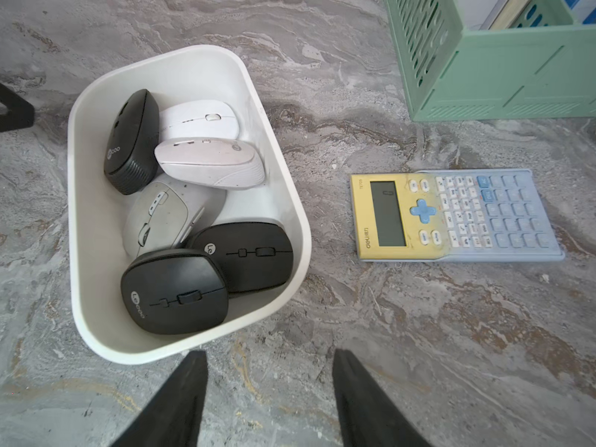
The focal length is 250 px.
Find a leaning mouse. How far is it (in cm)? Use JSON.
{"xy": [130, 155], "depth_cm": 21.9}
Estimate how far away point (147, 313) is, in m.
0.184
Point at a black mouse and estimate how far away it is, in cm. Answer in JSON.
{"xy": [175, 291], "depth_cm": 17.6}
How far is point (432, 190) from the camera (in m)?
0.232
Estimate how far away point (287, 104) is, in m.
0.301
